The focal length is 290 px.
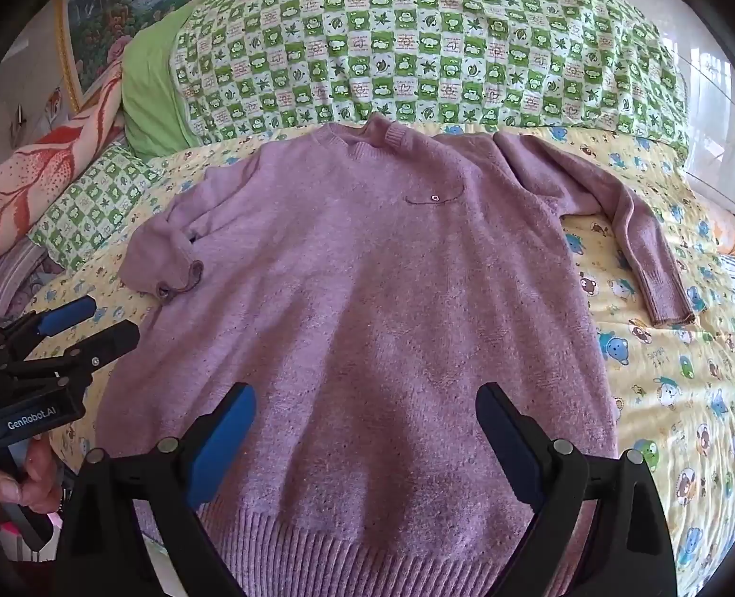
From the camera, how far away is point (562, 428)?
13.0cm

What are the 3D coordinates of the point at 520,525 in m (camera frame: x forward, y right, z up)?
(0.100, 0.078, -0.115)

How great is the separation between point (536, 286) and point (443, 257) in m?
0.082

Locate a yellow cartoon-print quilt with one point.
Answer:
(676, 394)

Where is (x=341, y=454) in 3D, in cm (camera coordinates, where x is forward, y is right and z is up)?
(14.4, -1.4, -8.6)

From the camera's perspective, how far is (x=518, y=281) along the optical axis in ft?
0.683

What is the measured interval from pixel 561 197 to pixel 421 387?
10.24 inches

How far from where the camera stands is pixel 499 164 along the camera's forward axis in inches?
11.95

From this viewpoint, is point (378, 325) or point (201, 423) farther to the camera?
point (378, 325)

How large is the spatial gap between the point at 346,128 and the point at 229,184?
0.209m

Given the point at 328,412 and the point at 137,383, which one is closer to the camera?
the point at 328,412

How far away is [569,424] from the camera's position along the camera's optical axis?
0.130 meters

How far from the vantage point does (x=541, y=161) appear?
11.58 inches

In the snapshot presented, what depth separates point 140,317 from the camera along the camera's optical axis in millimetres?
255

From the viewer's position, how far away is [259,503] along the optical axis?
128mm

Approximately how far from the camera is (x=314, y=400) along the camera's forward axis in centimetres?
17.3

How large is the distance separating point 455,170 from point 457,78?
9.42 inches

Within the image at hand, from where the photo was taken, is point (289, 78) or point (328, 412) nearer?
point (328, 412)
